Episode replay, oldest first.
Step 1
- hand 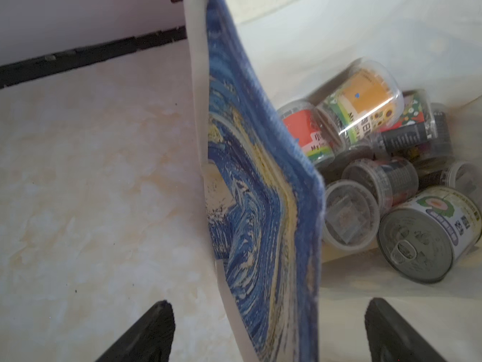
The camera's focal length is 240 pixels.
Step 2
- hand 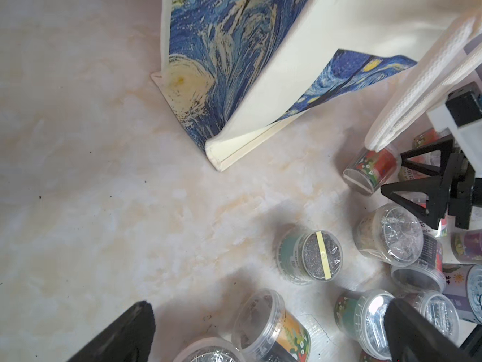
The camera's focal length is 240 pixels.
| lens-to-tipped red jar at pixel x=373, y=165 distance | 359 millimeters |
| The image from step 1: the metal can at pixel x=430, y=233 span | 109 millimeters |
